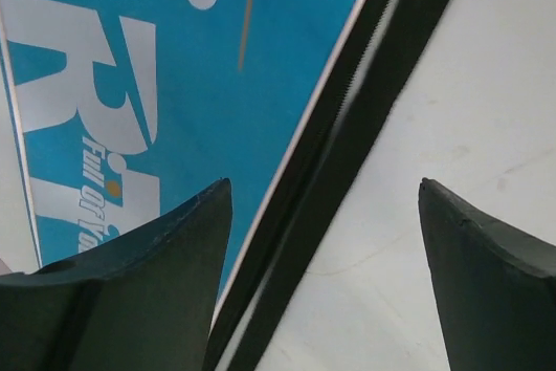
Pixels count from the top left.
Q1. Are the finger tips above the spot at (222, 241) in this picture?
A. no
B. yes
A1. B.

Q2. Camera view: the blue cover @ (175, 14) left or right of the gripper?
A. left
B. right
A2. A.

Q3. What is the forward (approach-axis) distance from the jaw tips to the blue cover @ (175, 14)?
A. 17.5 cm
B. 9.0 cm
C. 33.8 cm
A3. B.

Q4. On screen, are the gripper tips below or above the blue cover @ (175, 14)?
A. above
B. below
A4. B.

